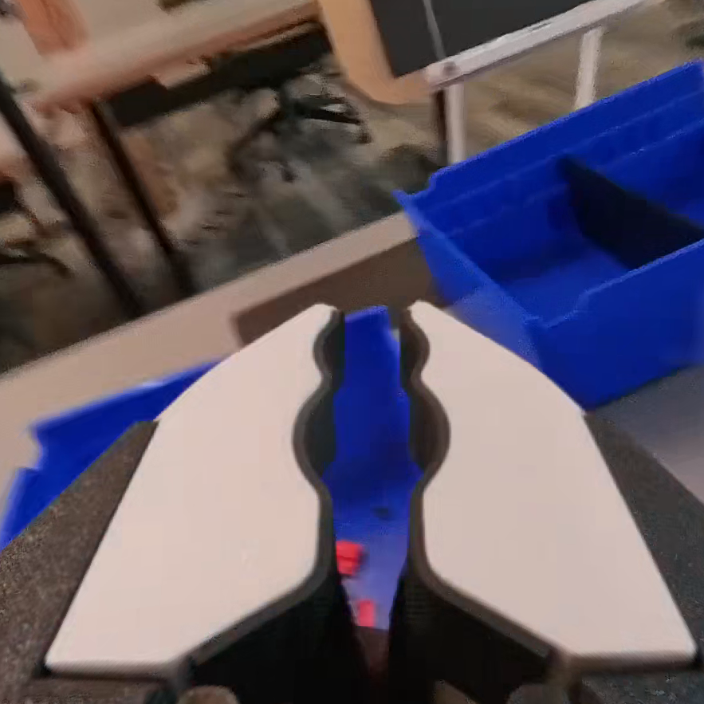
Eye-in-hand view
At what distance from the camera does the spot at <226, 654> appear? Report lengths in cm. 6.5
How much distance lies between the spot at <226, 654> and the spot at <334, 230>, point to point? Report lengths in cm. 224.7
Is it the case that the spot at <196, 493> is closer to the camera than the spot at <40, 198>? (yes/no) yes
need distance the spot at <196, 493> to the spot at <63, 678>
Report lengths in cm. 2.5
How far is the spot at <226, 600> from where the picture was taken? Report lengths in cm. 7.0
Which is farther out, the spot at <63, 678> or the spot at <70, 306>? spot at <70, 306>
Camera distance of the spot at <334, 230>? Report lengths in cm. 226.5
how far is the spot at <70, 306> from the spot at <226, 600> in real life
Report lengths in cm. 250.7
